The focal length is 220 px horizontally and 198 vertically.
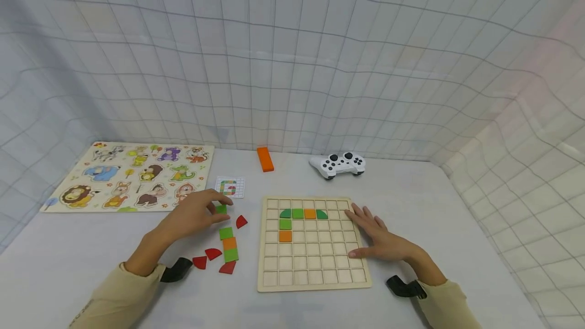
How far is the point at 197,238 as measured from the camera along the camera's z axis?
17.34 inches

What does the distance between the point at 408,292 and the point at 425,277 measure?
1.97 inches

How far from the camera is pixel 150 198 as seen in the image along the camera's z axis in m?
0.48

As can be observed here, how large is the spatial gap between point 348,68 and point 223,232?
1.530ft

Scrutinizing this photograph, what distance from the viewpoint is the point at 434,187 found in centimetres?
65.0

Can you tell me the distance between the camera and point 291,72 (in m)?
0.47

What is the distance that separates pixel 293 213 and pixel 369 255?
0.625 ft

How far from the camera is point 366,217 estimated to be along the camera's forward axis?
52.9cm

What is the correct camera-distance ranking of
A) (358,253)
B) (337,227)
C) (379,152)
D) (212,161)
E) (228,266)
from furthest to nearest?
1. (379,152)
2. (212,161)
3. (337,227)
4. (358,253)
5. (228,266)

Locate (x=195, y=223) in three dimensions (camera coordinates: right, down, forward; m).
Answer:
(-0.184, 0.112, 0.378)

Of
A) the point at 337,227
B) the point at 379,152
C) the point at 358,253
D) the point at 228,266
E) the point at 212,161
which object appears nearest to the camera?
the point at 228,266

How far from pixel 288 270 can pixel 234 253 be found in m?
0.11

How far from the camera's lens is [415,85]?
510mm

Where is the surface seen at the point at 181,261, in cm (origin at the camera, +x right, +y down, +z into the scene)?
(-20.8, 18.5, 37.8)

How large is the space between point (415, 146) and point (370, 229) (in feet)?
1.16

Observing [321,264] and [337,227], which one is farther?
[337,227]

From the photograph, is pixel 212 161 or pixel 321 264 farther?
pixel 212 161

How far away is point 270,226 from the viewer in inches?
18.94

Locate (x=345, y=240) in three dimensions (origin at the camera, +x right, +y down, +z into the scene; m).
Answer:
(0.096, 0.188, 0.487)

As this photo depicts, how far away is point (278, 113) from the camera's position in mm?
548

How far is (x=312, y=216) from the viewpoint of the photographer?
20.26 inches

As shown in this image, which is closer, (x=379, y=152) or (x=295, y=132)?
(x=295, y=132)

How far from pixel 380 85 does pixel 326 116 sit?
0.15 m
